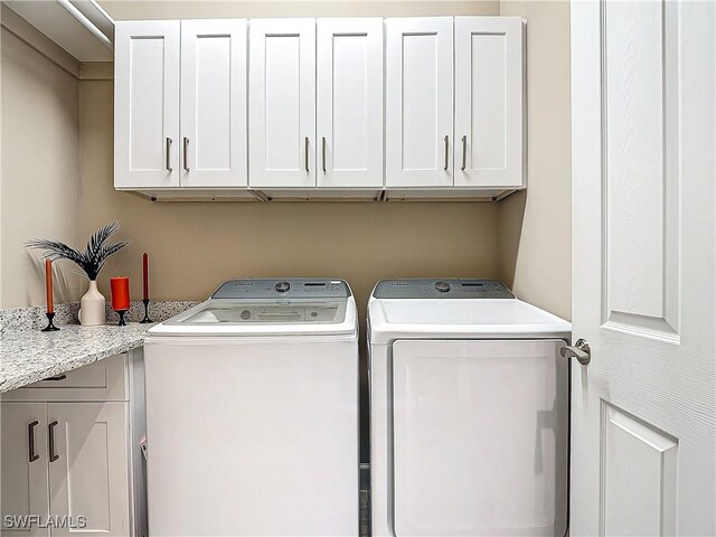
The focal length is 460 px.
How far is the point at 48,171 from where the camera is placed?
2.10 meters

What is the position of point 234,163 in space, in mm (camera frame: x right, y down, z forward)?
(-526, -445, 1959)

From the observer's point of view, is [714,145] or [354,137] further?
[354,137]

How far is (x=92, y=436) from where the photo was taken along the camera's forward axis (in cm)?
164

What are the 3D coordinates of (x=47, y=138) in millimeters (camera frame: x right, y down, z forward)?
(-1407, -591, 2088)

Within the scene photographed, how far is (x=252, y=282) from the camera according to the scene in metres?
2.22

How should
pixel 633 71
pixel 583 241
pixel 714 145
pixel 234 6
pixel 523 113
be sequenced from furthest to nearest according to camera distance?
1. pixel 234 6
2. pixel 523 113
3. pixel 583 241
4. pixel 633 71
5. pixel 714 145

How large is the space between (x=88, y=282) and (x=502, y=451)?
212cm

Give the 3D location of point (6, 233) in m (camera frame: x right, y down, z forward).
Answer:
(-1.41, -0.14, 1.84)

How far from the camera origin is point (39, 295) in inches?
80.0

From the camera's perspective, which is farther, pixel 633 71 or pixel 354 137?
pixel 354 137

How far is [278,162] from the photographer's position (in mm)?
1960

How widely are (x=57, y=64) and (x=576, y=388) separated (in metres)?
2.54

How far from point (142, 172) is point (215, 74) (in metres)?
0.52

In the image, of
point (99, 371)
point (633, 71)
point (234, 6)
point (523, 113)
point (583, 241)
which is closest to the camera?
point (633, 71)

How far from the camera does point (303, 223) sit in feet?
7.78

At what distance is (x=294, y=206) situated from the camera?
2.37m

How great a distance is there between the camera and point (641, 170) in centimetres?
97

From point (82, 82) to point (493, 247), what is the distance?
226 cm

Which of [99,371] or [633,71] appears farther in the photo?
[99,371]

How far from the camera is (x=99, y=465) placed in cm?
165

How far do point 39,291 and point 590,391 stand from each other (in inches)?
86.0

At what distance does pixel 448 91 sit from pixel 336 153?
537mm
